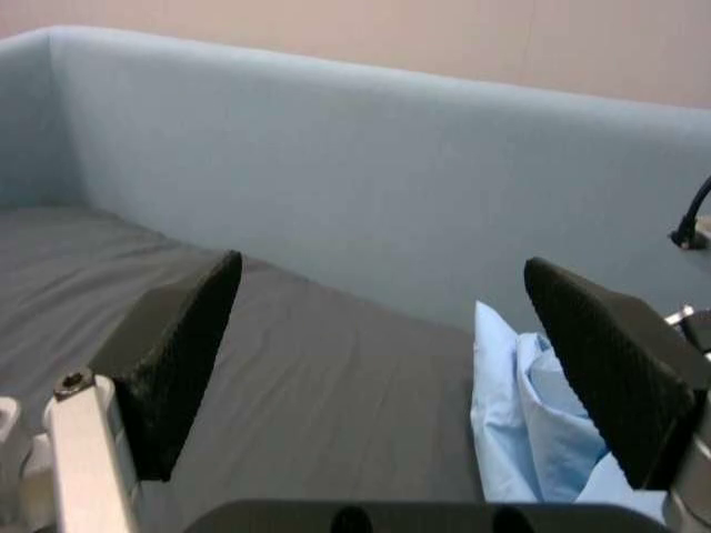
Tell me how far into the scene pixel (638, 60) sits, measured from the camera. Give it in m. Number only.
0.695
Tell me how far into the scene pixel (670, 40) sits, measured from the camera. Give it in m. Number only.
0.673
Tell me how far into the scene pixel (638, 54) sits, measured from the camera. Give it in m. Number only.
0.693
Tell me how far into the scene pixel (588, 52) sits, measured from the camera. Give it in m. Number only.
0.716
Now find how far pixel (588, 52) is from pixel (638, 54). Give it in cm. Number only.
8.6
